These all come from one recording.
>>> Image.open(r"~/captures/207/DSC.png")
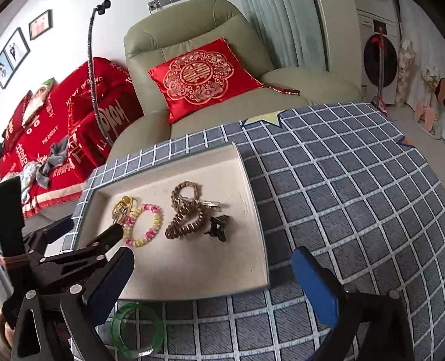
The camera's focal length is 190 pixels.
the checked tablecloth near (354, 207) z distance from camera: 19 centimeters
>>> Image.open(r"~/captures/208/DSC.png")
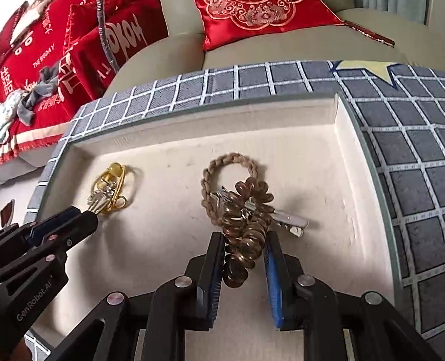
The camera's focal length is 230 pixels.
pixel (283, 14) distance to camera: 49 centimeters
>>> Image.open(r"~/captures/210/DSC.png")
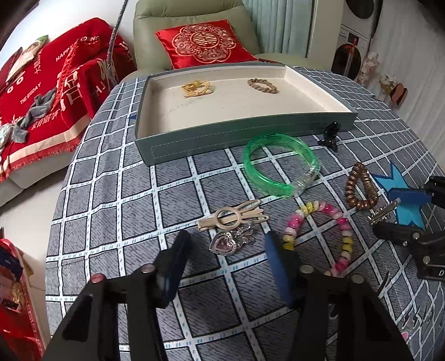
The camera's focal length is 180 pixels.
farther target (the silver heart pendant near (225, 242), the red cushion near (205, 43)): the red cushion
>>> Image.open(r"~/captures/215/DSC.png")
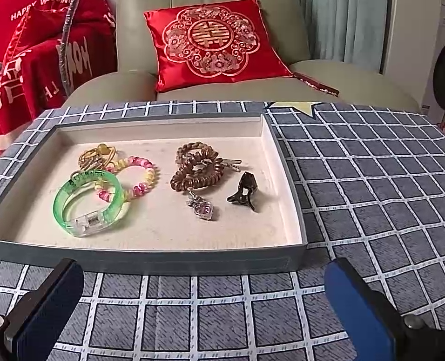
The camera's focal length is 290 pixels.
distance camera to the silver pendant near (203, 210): 26 centimeters
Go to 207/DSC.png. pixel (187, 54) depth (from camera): 74 centimeters
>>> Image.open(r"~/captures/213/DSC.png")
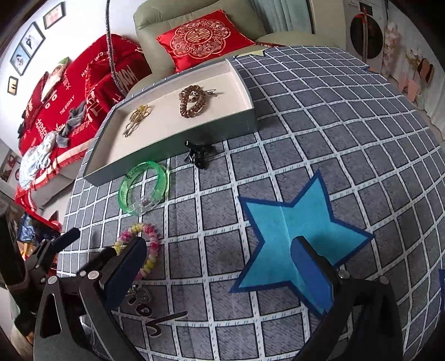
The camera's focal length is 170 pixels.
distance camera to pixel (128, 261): 8 centimeters
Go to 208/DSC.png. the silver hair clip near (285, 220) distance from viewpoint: 13 centimeters
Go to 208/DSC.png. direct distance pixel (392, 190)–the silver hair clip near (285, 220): 9 centimeters
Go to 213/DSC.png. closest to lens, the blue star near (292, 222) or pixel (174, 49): the blue star near (292, 222)
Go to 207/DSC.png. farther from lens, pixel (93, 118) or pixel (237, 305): pixel (93, 118)
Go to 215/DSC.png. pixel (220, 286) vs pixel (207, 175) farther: pixel (207, 175)
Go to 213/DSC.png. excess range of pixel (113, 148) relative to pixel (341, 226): 17 centimeters
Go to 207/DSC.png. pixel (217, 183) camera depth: 27 centimeters
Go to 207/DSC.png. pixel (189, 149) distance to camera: 36 centimeters
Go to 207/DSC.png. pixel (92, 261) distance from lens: 11 centimeters
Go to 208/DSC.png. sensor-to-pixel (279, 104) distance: 16 centimeters
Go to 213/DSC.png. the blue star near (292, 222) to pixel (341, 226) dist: 5 centimeters
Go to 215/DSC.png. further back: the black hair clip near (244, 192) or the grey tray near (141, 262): the black hair clip
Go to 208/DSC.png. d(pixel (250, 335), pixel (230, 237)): 6 centimeters
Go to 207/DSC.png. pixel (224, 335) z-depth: 14 centimeters
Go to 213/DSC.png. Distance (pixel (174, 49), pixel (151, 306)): 98 centimeters
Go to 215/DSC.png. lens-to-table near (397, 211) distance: 26 centimeters
